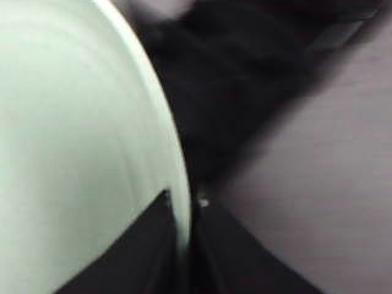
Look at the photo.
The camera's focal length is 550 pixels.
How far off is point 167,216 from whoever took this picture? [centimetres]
11.4 cm
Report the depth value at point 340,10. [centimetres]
32.3 cm
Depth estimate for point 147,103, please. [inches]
5.6 in
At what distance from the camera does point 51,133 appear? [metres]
0.173 m
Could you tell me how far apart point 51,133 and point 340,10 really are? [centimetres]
21.2 cm
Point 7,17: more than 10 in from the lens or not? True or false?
false
